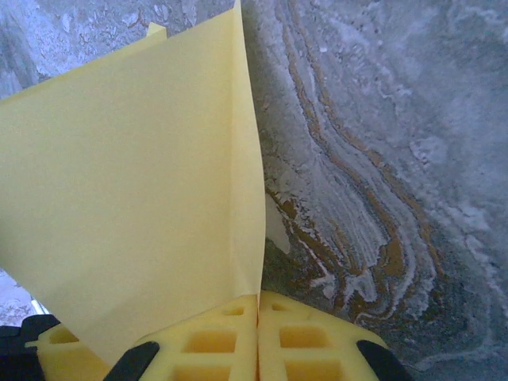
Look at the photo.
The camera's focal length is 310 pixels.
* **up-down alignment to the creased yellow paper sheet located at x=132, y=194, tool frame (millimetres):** up 30
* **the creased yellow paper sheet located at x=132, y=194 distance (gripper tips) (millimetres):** 52
